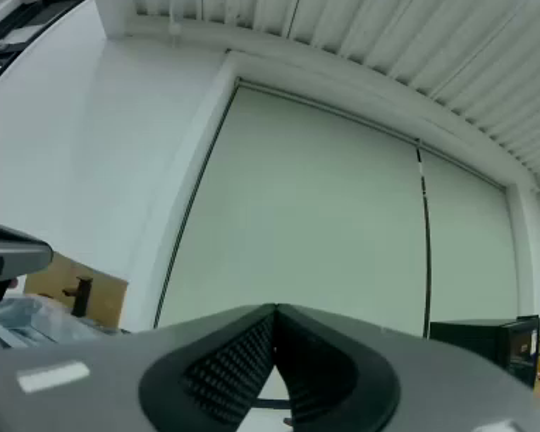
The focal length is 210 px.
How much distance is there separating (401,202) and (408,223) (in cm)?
16.1

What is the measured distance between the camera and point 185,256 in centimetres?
109.3

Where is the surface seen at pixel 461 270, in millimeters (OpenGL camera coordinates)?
(1525, -461, -1328)

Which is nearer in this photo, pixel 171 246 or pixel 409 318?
pixel 171 246

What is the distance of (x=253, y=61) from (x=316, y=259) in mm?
1424

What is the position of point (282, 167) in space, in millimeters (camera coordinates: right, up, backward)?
(80, 308, -1314)

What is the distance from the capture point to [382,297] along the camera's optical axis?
3.911 feet

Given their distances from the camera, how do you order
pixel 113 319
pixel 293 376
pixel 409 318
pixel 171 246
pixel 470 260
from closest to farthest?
pixel 293 376 → pixel 113 319 → pixel 171 246 → pixel 409 318 → pixel 470 260

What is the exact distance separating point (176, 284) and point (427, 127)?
215.0 cm

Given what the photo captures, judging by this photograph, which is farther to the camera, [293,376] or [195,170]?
[195,170]

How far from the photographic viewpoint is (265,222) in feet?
3.955

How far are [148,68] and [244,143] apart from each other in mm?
883

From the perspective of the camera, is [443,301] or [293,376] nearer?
[293,376]

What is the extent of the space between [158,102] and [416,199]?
6.275 ft

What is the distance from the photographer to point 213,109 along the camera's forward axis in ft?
3.744

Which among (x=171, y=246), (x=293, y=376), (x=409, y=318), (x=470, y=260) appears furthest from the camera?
(x=470, y=260)

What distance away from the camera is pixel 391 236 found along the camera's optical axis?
130.6 centimetres

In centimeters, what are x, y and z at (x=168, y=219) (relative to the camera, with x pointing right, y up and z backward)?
(-46.9, -2.0, -93.2)

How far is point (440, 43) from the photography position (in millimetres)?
980

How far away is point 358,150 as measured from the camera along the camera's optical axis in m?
1.447

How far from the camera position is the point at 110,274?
2.679 feet

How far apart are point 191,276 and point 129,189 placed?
539mm

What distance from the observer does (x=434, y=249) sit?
4.383 feet
